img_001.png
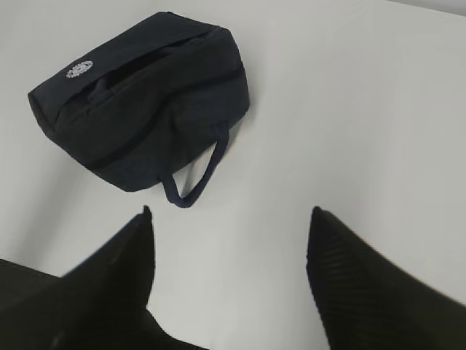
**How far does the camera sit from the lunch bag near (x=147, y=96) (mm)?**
364

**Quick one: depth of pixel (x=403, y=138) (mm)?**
529

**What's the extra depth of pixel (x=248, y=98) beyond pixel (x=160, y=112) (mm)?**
60

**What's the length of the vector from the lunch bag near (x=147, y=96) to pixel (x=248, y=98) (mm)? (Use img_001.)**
135

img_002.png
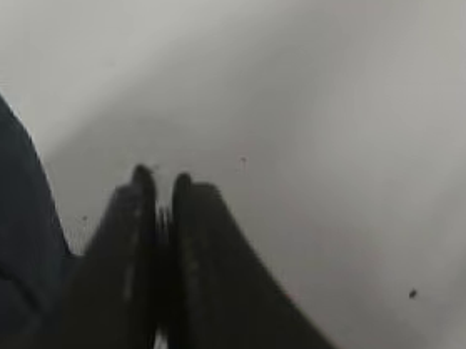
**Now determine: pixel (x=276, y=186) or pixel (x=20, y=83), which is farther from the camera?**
pixel (x=20, y=83)

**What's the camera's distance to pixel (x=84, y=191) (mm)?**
301

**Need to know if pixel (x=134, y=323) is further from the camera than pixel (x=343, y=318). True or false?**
false

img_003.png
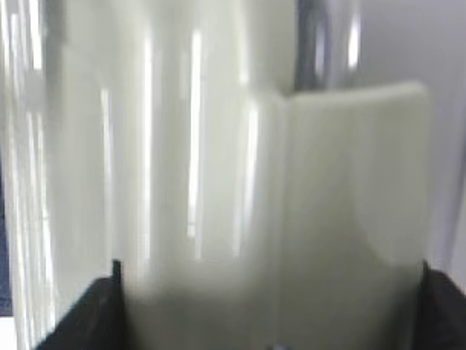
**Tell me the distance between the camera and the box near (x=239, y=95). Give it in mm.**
92

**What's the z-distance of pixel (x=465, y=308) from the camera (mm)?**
99

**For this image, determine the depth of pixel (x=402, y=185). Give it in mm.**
96

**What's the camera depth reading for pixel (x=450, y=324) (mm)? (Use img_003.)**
94

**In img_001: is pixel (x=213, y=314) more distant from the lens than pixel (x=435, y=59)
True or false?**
false

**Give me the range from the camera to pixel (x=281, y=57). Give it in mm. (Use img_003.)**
91

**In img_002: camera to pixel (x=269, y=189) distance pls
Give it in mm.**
270

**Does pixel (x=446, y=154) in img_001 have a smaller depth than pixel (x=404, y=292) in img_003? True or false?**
false

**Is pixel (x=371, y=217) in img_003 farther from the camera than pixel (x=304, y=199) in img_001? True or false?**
false

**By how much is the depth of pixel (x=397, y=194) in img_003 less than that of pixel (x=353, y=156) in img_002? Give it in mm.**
166

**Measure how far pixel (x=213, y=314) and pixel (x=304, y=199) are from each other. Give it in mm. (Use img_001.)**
190

